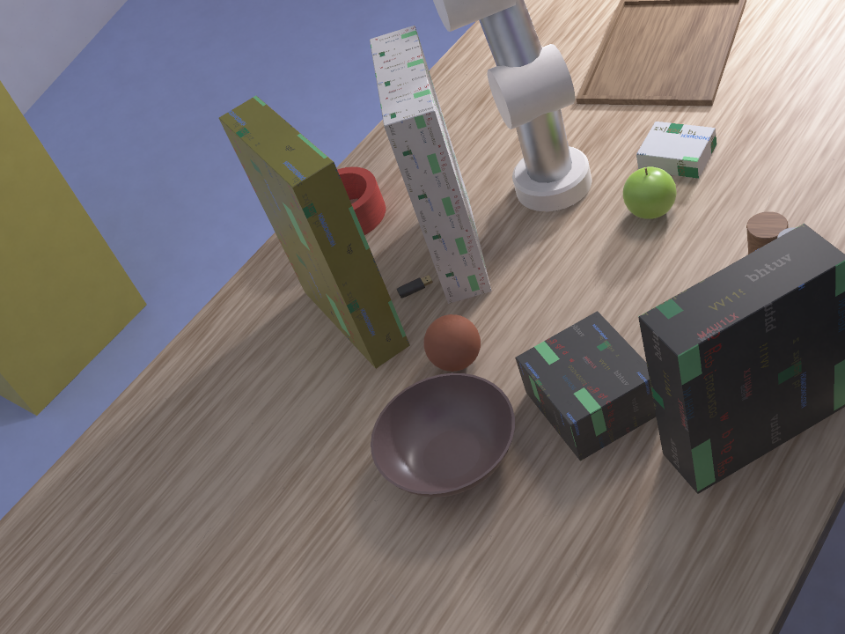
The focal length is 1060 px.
Input: Work out how far the box at 588,385 is from the camera's viewpoint. Give it in m.
Output: About 1.11 m.
Input: Work out how far the point at 768,467 is from the camera's viewpoint. Give it in m.
Output: About 1.06 m.
Input: Work out how far the point at 369,296 is from the camera's viewpoint. Give it in m.
Output: About 1.22 m.
Input: Work out how far the point at 408,217 is from the camera's viewpoint. Give it in m.
Output: About 1.47 m.
Input: Work out how far the plug at 414,286 is from the camera's viewpoint. Give it in m.
Output: About 1.36 m.
Input: Work out how far the point at 579,392 is from the camera's viewpoint. Give it in m.
Output: About 1.10 m.
Input: Tell me if the point at 472,353 is beyond 0.6 m from the camera. Answer yes or no.
Output: Yes.
Input: Please tell me the depth of the point at 515,25 as seen from the camera. Give it in m.
Output: About 1.28 m.
